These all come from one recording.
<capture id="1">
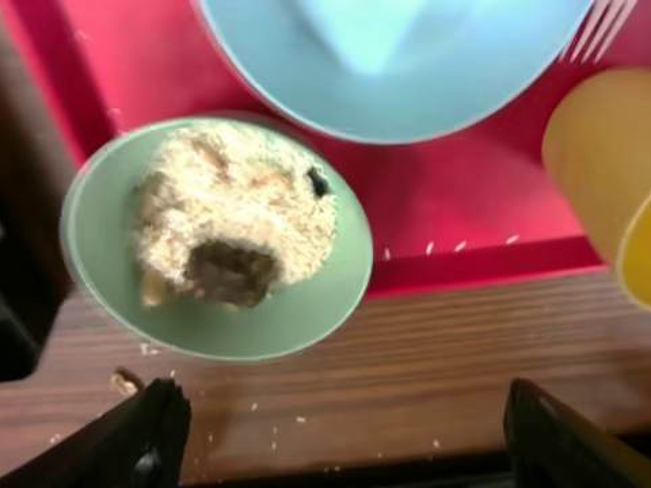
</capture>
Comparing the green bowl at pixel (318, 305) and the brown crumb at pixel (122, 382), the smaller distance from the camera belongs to the green bowl.
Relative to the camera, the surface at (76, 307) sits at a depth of 25.4 cm.
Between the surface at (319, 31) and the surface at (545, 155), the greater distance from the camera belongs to the surface at (545, 155).
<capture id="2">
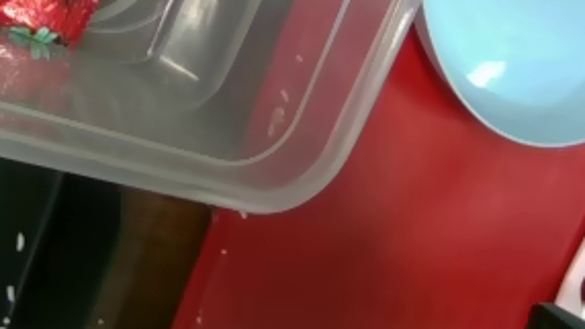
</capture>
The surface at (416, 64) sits 27.9 cm from the camera.
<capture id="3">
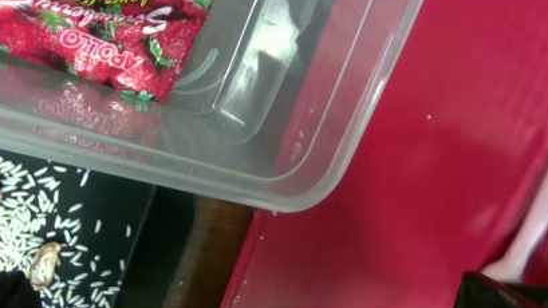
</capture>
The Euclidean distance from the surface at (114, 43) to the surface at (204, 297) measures 15.4 cm.
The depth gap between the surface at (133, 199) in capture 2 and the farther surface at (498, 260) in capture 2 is 10.7 cm.
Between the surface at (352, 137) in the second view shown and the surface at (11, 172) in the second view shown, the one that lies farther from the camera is the surface at (11, 172) in the second view shown.
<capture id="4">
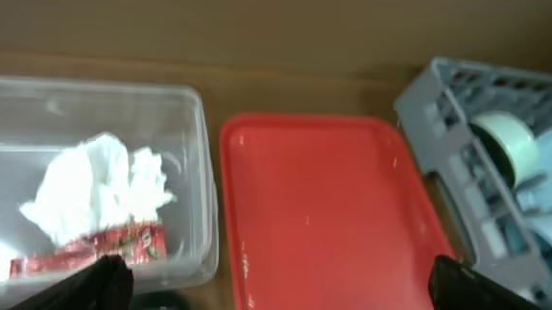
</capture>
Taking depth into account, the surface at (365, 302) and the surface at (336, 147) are 22.1 cm apart.
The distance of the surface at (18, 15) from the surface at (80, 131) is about 18.5 cm.
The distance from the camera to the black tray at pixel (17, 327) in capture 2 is 22.7 cm.
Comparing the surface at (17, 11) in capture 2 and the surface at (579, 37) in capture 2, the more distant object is the surface at (579, 37) in capture 2.
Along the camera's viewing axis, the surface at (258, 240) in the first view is 20.5 cm out.
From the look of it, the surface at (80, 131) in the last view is 35.2 cm from the camera.
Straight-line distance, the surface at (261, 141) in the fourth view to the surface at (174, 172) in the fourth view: 13.0 cm.
